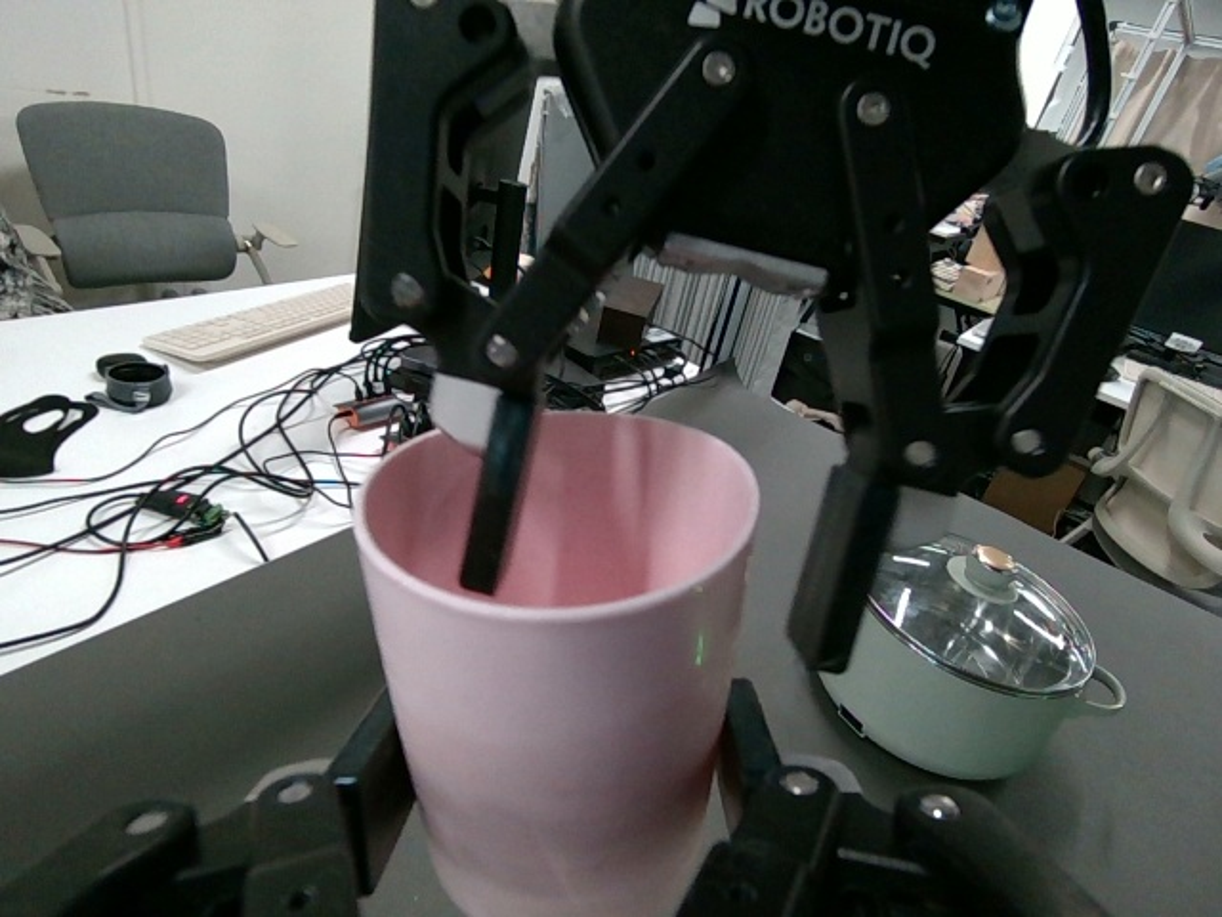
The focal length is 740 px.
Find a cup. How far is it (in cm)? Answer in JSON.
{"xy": [558, 698], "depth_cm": 10.1}
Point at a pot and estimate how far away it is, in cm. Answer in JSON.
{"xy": [969, 667], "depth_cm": 63.6}
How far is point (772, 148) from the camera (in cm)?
12.5
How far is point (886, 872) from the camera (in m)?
0.101
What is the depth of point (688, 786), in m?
0.127
